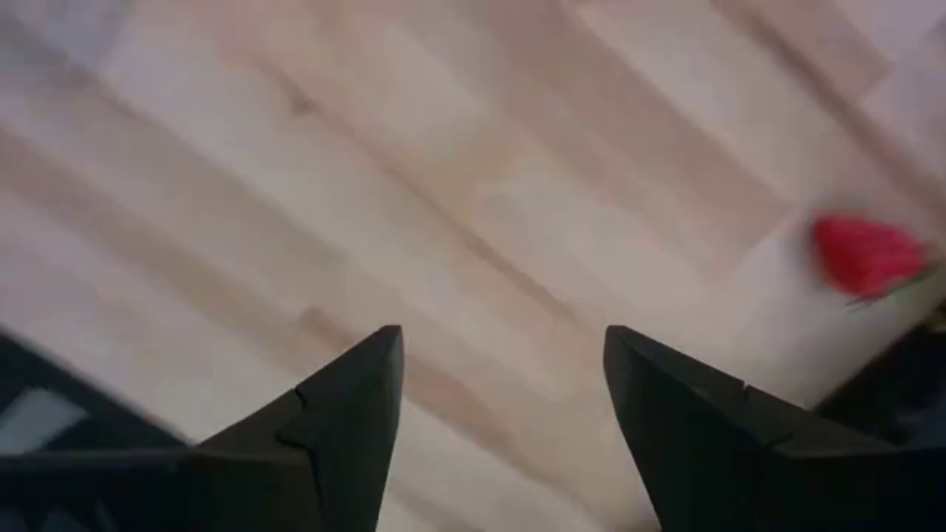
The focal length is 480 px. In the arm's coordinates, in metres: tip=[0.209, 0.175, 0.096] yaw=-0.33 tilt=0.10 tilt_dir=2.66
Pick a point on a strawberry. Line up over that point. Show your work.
Strawberry: pixel (872, 256)
Going straight down, the gripper lands at: (517, 225)
Offset right in the picture ≈ 0.135 m
Offset up in the picture ≈ -0.003 m
Picture right, in the arm's axes = (cos(yaw), sin(yaw)) = (cos(-0.33), sin(-0.33)) = (0.946, -0.324)
Picture up, in the arm's axes = (-sin(yaw), cos(yaw)) = (0.324, 0.946)
Move = offset right × picture right + offset up × picture up = 0.135 × (0.946, -0.324) + (-0.003) × (0.324, 0.946) = (0.127, -0.047) m
Goal = tip + move = (0.209, 0.175) + (0.127, -0.047) = (0.336, 0.128) m
Distance to move = √(0.127² + (-0.047)²) = 0.135 m
Already lined up (within 0.02 m)? 0.135 ≥ 0.02, so no
